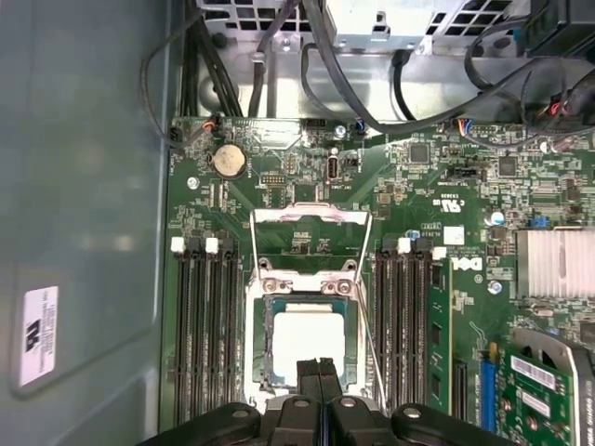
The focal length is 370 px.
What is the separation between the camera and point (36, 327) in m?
0.122

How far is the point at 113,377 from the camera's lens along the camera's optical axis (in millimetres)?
176

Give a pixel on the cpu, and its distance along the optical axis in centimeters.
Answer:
[302, 343], 22.3 centimeters

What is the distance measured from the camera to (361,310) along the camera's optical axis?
0.231 m

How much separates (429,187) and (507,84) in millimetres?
77

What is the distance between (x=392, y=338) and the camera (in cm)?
22.9

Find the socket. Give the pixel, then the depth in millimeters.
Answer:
[261, 329], 230 millimeters

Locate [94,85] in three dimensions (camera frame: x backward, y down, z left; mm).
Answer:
(-156, -60, 86)

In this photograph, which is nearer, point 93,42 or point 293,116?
point 93,42

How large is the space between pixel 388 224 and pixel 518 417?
12.8 centimetres

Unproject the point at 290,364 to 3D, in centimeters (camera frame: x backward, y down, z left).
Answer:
(-22.0, 8.2, 0.3)

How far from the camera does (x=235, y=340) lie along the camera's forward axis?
23.0 centimetres

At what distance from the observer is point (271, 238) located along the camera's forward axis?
23.5 centimetres

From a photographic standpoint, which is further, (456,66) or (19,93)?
(456,66)

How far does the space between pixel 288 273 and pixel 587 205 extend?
0.199m

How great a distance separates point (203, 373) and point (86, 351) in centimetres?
9.0

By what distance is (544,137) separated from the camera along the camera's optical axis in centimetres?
24.0

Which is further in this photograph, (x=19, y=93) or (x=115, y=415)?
(x=115, y=415)

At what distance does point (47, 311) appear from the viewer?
5.04 inches
